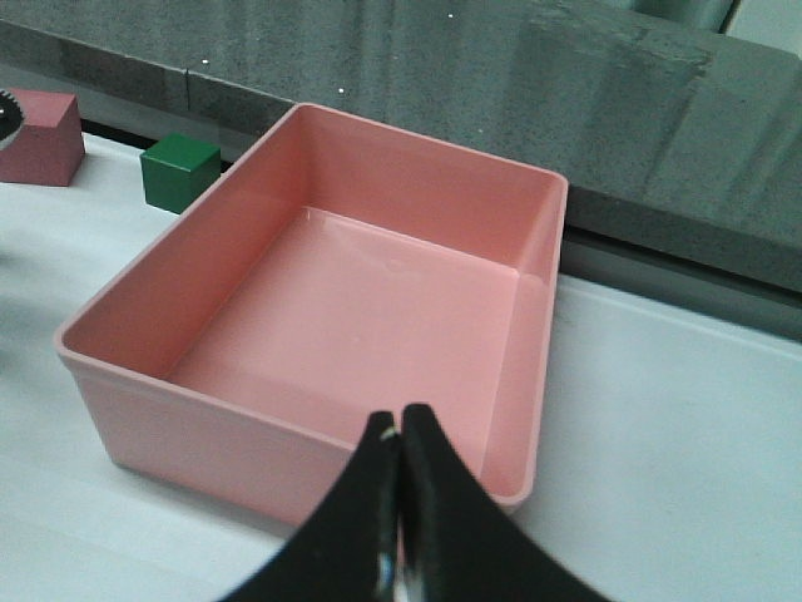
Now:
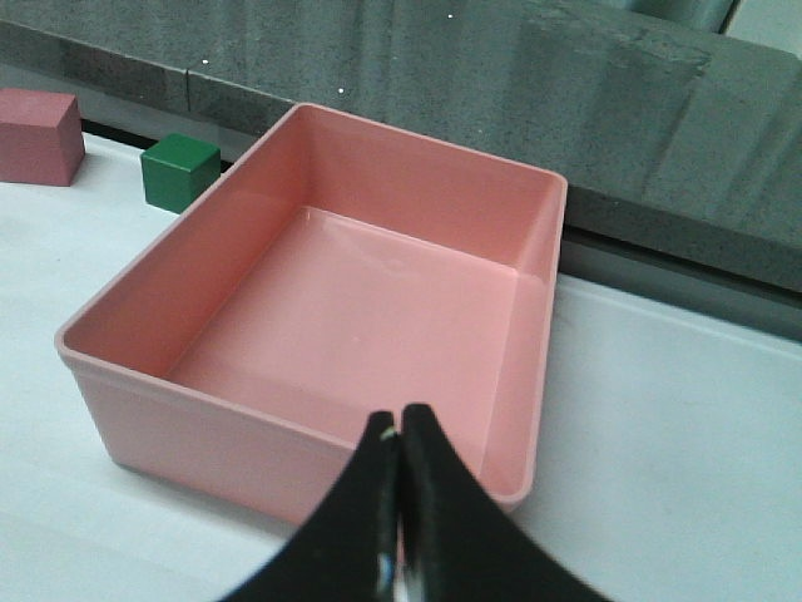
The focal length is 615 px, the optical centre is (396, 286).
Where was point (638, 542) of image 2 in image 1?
[639, 543]
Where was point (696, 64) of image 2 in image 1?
[697, 64]
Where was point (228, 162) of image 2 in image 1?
[228, 162]
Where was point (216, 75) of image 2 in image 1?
[216, 75]
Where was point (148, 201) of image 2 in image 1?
[147, 201]
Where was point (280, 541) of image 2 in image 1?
[279, 541]
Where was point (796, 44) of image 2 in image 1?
[796, 44]
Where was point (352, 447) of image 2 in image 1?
[352, 447]
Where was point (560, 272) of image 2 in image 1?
[561, 273]
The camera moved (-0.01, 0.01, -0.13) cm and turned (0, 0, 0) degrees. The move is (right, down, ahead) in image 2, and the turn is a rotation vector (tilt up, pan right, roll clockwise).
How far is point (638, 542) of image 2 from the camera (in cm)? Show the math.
In image 1: (639, 543)
Lens distortion: small
With the camera's turn undone = (639, 543) rotated by (0, 0, 0) degrees = (639, 543)
Disparity in x = 639 − 638 = 1 px, too small to triangulate
Estimated depth ≈ 38.6 cm
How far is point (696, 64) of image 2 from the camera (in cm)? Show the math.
In image 1: (697, 64)
Lens distortion: small
With the camera's turn undone = (697, 64) rotated by (0, 0, 0) degrees = (697, 64)
Disparity in x = 697 − 696 = 1 px, too small to triangulate
Estimated depth ≈ 84.4 cm
